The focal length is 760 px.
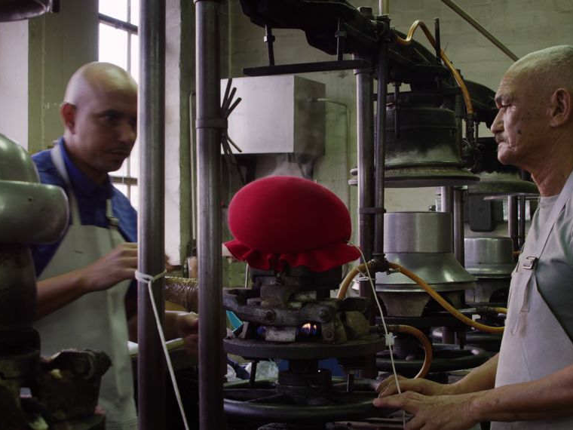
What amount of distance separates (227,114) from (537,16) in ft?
17.2

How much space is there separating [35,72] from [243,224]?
351 centimetres

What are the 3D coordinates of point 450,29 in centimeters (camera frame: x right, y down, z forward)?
(130, -148, 598)

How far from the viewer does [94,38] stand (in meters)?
4.79

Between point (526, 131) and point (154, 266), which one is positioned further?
point (526, 131)

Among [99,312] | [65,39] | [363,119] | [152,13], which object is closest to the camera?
[152,13]

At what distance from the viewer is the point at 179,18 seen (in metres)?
6.16

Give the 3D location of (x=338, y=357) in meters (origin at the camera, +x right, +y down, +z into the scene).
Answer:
(0.10, 0.27, 1.43)

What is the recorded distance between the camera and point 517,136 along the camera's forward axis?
4.72 feet

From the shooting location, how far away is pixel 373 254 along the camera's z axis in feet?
6.82

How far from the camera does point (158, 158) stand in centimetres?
105

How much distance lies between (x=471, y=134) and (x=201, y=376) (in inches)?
72.5

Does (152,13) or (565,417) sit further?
(565,417)

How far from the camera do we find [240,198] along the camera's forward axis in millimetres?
1409

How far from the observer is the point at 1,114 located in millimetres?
4595

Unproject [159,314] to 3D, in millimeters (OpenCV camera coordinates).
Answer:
(-175, 138, 1056)

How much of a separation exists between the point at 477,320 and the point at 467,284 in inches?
35.6

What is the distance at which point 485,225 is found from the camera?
589 centimetres

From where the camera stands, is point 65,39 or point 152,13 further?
point 65,39

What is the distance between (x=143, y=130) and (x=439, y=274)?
1487 millimetres

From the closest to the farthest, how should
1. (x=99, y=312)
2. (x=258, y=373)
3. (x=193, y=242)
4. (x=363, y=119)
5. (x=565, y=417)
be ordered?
1. (x=565, y=417)
2. (x=99, y=312)
3. (x=363, y=119)
4. (x=258, y=373)
5. (x=193, y=242)

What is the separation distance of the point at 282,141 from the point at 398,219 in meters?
3.62

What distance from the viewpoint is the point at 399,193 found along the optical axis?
19.9ft
